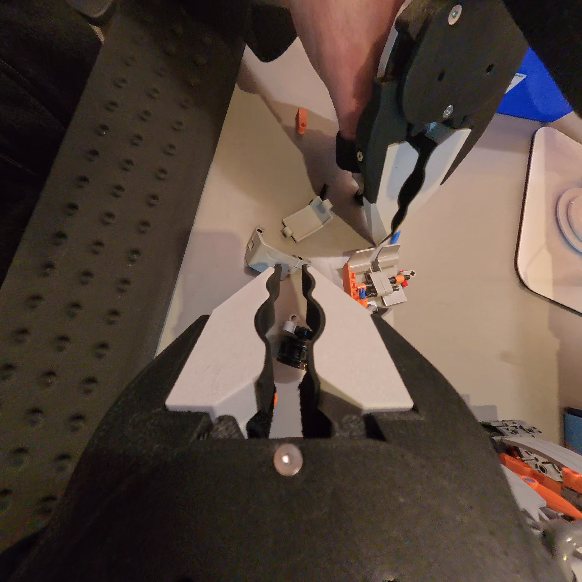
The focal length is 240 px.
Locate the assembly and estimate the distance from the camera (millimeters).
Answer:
(378, 277), 220 millimeters

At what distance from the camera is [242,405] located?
0.224 ft

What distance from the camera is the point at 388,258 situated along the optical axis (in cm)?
22.6

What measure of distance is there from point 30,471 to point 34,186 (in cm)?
18.0

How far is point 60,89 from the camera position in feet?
0.558

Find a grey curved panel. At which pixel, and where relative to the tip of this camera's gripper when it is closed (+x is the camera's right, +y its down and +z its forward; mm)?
(267, 255), offset (-19, -13, 41)

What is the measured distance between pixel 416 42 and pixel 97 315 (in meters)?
0.227

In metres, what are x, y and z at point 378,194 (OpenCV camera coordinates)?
(0.061, -0.068, 0.171)

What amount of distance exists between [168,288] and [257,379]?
0.140 m

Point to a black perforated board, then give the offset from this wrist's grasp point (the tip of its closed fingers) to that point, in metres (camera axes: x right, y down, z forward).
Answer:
[110, 188], offset (-0.129, -0.058, 0.021)

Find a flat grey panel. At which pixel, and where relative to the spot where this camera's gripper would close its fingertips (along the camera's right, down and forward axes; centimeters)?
(307,220), offset (1.4, -5.0, 7.2)

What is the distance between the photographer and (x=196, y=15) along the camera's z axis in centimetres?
20.9

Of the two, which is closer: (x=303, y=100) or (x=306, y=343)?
(x=306, y=343)

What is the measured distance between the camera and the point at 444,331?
0.241 meters

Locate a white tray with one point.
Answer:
(554, 220)

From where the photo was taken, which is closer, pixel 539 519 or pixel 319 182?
pixel 539 519

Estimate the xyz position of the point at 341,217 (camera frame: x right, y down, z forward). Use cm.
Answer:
(4.8, -7.0, 23.5)

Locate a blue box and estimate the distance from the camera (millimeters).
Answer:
(532, 91), 269 millimeters

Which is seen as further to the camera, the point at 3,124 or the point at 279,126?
the point at 279,126

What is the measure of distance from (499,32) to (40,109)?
262 millimetres

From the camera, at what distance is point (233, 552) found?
1.52 inches

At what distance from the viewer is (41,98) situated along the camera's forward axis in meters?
0.158

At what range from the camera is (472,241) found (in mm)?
265
